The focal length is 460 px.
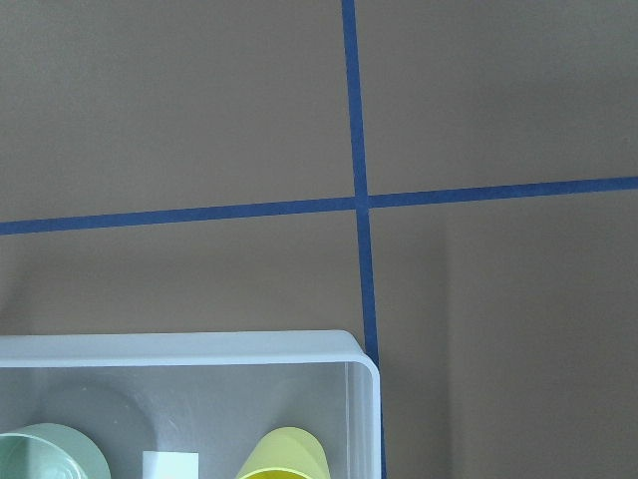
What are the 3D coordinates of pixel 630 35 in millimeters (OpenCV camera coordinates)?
(238, -158, 352)

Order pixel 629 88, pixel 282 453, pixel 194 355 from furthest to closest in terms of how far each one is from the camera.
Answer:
pixel 629 88 > pixel 282 453 > pixel 194 355

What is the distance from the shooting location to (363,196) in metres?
0.363

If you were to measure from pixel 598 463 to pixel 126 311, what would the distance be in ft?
1.291

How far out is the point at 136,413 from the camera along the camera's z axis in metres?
0.373

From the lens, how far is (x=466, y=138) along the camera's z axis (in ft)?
1.176

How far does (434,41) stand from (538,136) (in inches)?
4.28

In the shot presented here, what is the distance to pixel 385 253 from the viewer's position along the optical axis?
0.364 metres

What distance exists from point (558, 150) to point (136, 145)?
0.329 meters

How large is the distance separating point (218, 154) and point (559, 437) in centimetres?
34.9

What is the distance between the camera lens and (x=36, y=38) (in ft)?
1.202

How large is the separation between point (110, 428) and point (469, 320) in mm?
300

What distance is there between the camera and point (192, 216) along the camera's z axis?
36.7 cm

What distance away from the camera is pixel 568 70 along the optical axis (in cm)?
35.4

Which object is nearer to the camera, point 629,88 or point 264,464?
point 264,464

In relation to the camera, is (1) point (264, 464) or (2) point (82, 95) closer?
(1) point (264, 464)

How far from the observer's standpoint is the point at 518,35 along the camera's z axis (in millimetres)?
354

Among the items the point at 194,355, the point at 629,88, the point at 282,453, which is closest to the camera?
the point at 194,355

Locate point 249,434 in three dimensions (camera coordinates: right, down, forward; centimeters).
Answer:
(-5.6, 15.3, 37.0)

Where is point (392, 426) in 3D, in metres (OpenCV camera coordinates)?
(0.058, 0.146, 0.368)

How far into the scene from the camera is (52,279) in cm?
37.3

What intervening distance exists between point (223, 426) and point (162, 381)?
2.38 inches

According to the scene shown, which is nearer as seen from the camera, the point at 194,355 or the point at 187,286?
the point at 194,355
